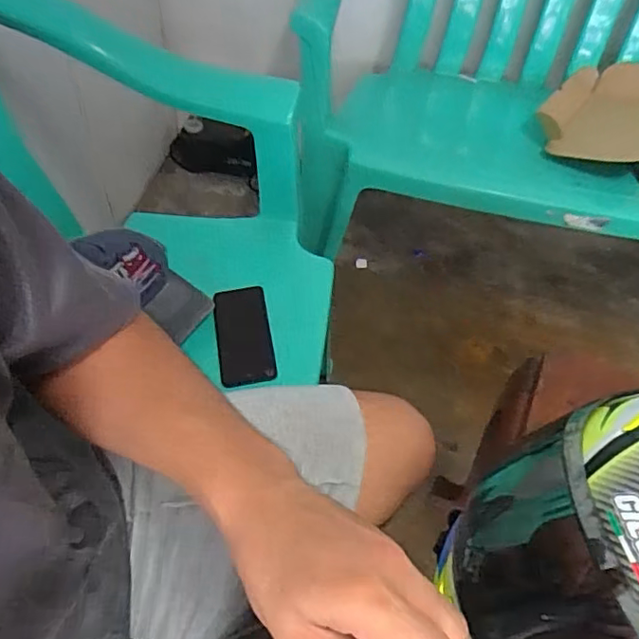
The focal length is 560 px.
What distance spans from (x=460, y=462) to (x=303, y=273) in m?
0.512

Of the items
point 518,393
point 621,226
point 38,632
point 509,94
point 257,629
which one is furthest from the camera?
point 509,94

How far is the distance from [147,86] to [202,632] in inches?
26.35

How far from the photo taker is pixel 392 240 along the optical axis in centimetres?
146.6

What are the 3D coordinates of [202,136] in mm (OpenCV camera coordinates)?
(-309, -482, 1475)

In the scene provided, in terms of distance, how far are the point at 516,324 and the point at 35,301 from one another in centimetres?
123.7

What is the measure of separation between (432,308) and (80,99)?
920 millimetres

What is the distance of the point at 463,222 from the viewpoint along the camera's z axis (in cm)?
147.3

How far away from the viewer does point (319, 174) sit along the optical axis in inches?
43.09

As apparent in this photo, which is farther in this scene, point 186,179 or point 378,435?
point 186,179

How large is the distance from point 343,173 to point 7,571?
925 millimetres

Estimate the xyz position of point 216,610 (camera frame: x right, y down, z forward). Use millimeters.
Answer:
(-90, 255, 489)

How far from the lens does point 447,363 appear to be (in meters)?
1.269

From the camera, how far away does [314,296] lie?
89.6 cm

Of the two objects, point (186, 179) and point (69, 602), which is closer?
point (69, 602)

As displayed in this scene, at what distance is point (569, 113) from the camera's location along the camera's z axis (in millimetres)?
1168

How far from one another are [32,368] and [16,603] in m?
0.134

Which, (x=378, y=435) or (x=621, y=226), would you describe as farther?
(x=621, y=226)

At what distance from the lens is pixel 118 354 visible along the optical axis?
37.2cm

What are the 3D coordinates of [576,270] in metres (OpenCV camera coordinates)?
(0.689, -0.131, 1.494)

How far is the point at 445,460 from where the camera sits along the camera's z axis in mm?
1098

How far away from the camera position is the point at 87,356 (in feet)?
1.207

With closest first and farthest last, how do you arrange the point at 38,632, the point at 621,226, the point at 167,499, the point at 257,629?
the point at 38,632, the point at 167,499, the point at 257,629, the point at 621,226
